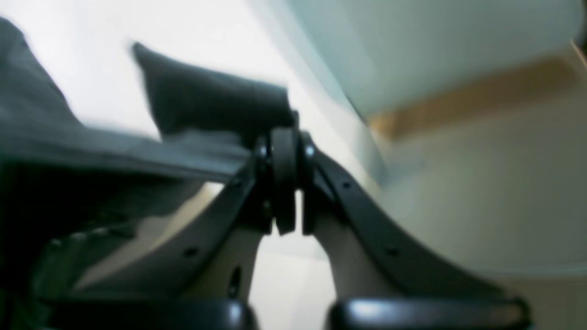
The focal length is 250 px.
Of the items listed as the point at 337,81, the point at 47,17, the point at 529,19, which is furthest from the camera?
the point at 337,81

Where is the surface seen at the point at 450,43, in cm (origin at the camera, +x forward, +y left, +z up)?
(47.9, -30.0, 23.5)

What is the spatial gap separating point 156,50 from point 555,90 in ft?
2.44

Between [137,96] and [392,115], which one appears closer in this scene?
[137,96]

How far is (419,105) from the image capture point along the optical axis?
2.560 ft

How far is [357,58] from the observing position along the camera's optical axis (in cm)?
57.6

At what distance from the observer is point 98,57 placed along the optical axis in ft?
0.88

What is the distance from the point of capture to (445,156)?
23.38 inches

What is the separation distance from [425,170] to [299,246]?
37.7 centimetres

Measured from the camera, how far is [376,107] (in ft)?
2.12

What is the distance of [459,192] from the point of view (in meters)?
0.52

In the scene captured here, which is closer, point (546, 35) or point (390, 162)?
point (546, 35)

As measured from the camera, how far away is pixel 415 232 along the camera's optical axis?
1.717 ft

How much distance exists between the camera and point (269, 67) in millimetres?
452

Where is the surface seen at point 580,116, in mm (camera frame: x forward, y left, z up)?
(454, -530, 90)

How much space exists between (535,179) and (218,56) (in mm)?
582

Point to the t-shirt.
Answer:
[138, 147]

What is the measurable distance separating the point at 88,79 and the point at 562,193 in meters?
0.69
